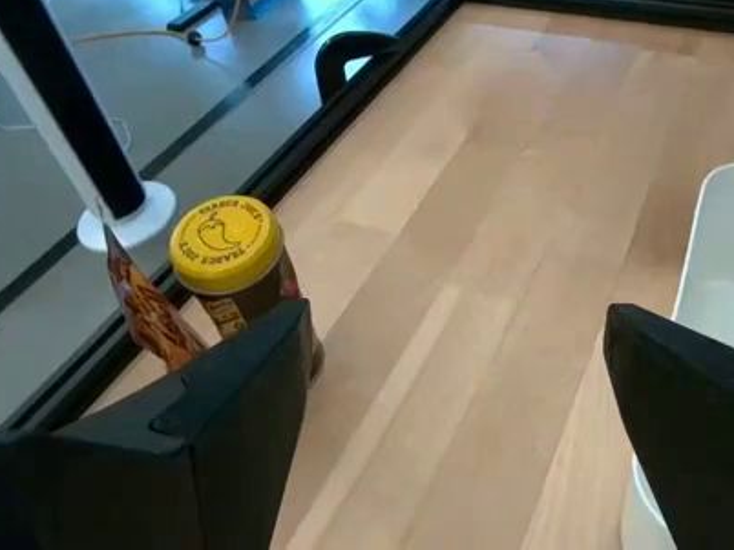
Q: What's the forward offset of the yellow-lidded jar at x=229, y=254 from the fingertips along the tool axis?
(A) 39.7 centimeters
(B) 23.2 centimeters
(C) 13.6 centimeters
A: (C)
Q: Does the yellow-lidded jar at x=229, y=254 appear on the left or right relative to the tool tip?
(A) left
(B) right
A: (A)
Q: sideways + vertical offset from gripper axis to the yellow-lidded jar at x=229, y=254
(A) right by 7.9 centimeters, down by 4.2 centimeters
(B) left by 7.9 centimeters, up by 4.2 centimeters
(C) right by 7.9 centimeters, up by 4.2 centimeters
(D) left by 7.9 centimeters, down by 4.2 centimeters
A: (D)
